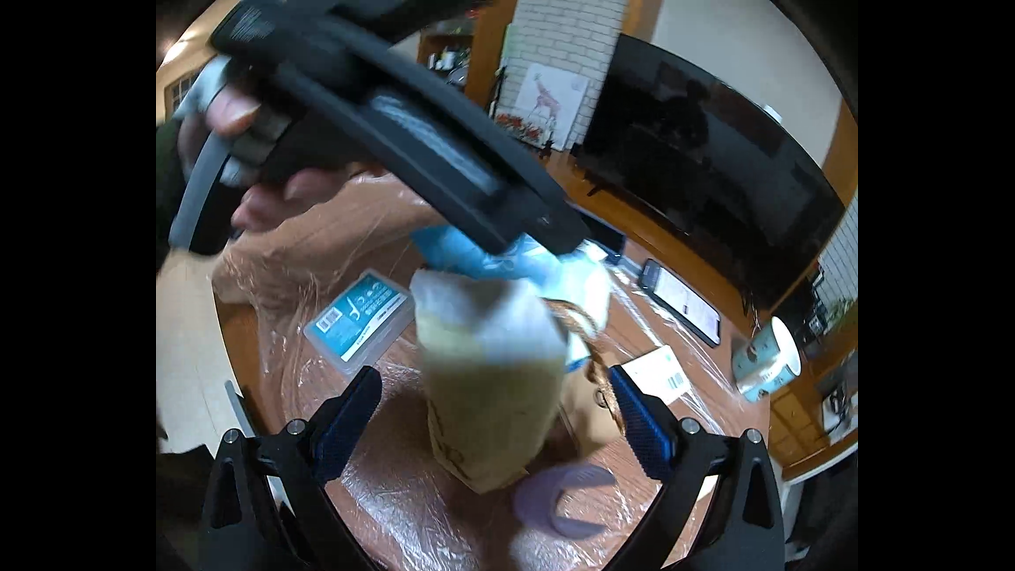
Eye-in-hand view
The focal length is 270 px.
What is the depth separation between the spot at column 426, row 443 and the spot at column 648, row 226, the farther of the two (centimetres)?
88.1 centimetres

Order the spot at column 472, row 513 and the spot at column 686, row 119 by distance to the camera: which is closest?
the spot at column 472, row 513

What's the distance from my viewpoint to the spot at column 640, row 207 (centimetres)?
112.0 centimetres

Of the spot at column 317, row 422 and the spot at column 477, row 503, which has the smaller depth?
the spot at column 317, row 422

